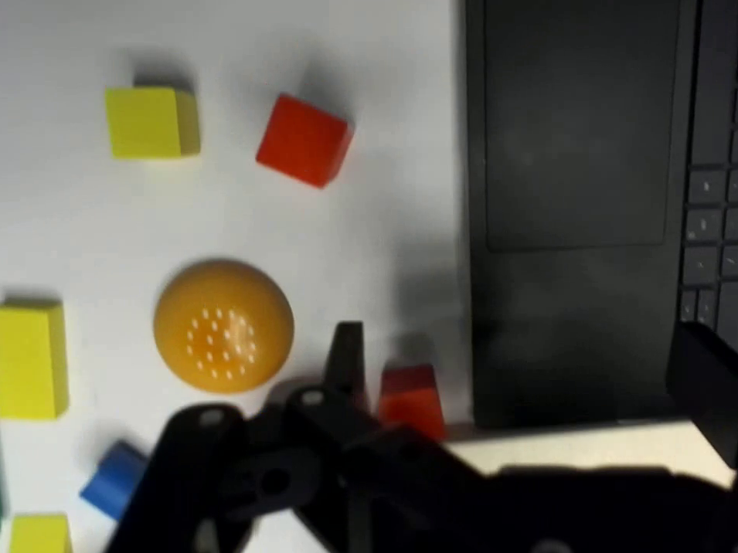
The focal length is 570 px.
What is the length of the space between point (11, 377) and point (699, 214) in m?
0.354

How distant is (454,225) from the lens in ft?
0.939

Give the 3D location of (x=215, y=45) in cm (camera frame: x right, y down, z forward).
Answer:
(-7.0, -10.7, 26.9)

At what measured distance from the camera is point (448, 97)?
0.271m

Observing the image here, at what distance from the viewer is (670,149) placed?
265 mm

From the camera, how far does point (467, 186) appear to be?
279mm

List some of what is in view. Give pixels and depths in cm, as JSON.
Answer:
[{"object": "laptop", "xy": [574, 322], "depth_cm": 28.9}]

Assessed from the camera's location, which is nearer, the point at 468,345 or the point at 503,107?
the point at 503,107

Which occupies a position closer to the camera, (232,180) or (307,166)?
(307,166)

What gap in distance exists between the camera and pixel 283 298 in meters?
0.297

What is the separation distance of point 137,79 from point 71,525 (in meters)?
0.248

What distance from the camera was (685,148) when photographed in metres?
0.264

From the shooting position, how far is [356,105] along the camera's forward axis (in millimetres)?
273

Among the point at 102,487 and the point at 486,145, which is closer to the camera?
the point at 486,145

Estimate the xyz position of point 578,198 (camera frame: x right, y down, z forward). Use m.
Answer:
(0.104, -0.038, 0.274)

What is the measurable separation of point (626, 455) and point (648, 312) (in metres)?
0.084

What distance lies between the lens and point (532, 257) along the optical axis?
11.08 inches

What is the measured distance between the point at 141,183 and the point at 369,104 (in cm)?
11.8
